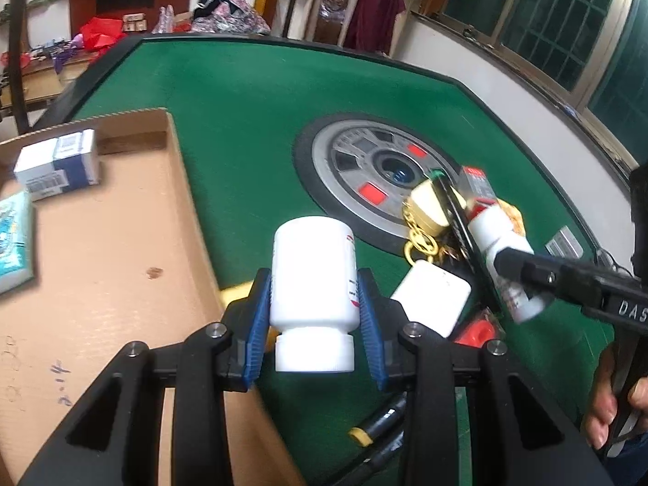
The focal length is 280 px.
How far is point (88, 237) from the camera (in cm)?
15.0
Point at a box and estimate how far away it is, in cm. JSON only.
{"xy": [100, 259], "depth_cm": 14.5}
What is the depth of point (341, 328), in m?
0.09
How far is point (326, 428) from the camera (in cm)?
12.0
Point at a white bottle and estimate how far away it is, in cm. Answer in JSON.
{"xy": [313, 278], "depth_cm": 9.2}
